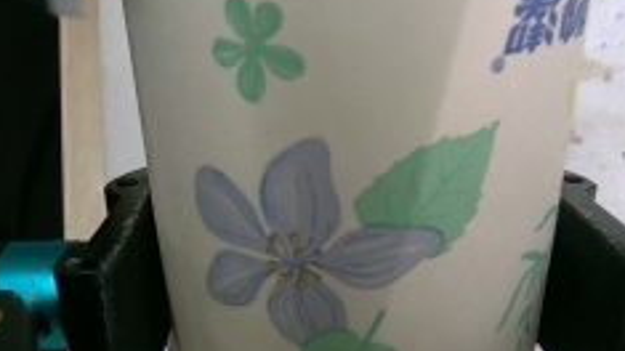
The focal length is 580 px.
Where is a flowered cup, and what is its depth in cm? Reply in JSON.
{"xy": [347, 184], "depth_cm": 6.8}
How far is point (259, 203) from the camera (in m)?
0.07
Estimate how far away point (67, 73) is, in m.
0.20
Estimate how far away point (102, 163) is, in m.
0.19
